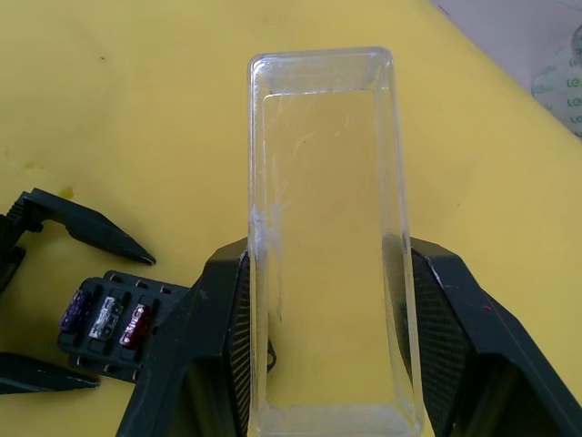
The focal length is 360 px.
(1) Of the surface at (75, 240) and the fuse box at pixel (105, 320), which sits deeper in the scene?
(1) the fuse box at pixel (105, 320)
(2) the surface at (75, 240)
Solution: 2
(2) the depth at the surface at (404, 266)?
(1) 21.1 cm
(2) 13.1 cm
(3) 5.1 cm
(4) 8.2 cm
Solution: 4
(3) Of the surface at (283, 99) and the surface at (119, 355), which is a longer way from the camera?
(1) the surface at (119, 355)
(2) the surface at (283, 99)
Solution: 1
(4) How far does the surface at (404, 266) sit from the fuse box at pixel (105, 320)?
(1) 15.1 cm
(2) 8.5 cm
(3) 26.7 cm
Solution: 1
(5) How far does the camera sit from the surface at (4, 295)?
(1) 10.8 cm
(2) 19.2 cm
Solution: 2
